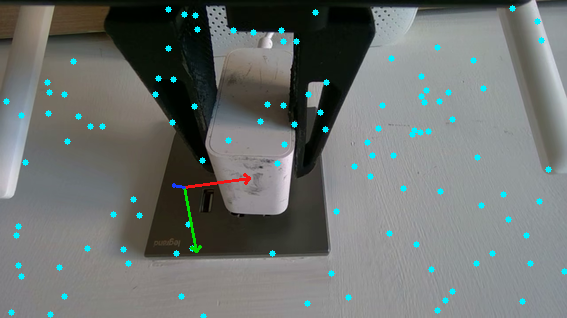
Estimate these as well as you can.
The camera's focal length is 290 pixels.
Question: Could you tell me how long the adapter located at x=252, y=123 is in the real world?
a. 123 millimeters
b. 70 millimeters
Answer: b.

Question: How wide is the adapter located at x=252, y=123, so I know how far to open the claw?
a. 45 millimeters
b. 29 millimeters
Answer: b.

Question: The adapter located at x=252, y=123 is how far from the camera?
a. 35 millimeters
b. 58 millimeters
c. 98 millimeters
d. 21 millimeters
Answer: c.

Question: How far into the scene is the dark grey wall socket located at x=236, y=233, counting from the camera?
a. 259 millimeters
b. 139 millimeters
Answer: b.

